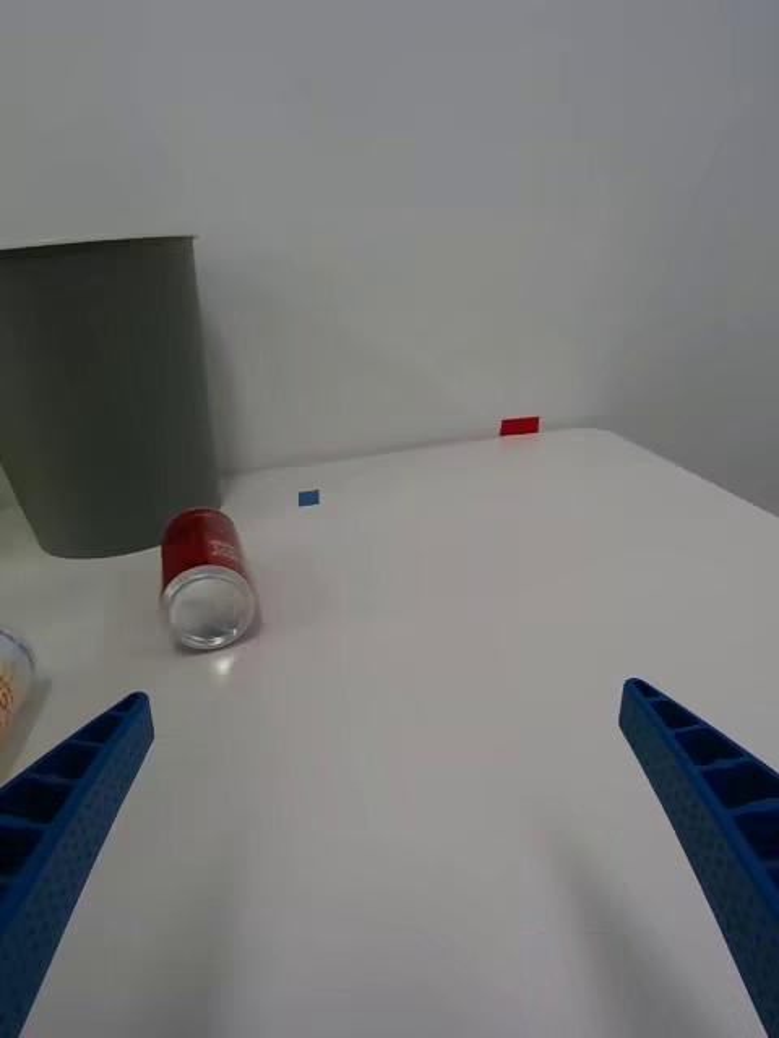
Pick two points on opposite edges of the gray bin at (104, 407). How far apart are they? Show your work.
Real size ~ 23.3 cm
Edge pixels: (88, 241), (117, 555)
Size in the image = sqrt((117 - 88)**2 + (555 - 241)**2) = 315 px
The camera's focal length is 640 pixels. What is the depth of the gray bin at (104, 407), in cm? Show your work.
Depth = focal length * real size / size in the image = 640 * 23.3 / 315 = 47.3 cm
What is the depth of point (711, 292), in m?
0.68
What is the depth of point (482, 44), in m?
0.55
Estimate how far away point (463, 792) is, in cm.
25.6
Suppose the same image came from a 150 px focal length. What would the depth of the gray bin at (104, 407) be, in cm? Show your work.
Depth = focal length * real size / size in the image = 150 * 23.3 / 315 = 11.1 cm
